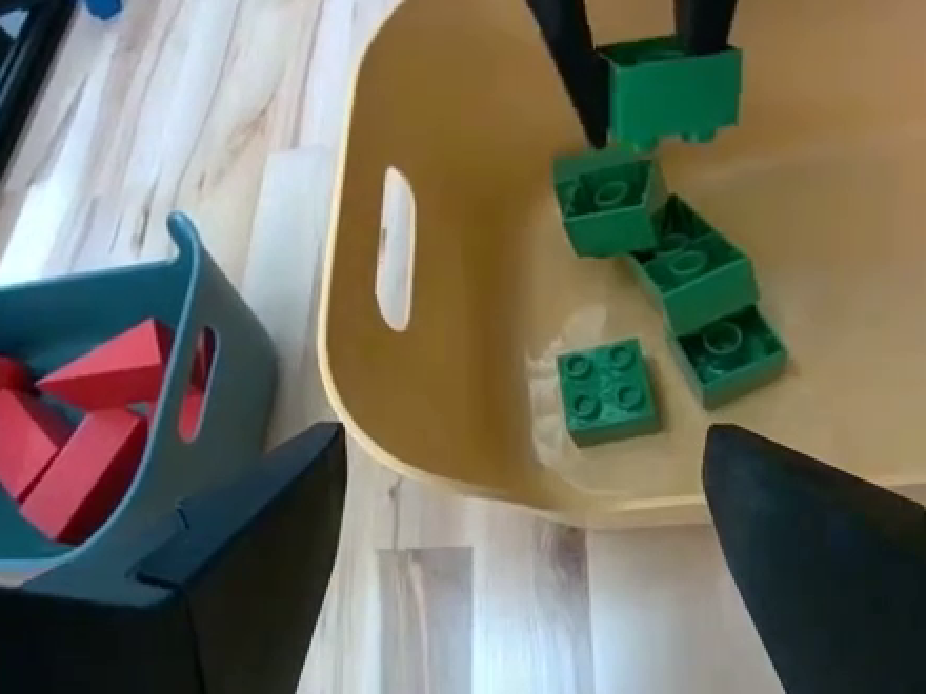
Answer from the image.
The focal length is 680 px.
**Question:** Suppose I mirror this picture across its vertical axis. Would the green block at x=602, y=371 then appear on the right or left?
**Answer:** Left.

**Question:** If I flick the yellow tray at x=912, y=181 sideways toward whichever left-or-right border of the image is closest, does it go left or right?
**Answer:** Right.

